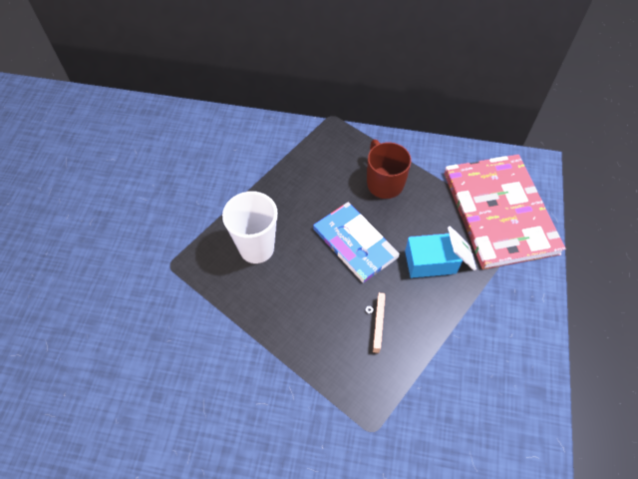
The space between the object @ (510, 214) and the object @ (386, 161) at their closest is 7.4 cm.
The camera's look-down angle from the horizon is 59°.
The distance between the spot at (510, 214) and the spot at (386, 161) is 23.0 cm.
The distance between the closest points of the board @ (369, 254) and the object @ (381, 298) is 3.4 cm.
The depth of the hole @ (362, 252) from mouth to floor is 0.8 cm.
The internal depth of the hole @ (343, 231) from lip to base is 0.4 cm.
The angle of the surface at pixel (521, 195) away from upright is 90°.
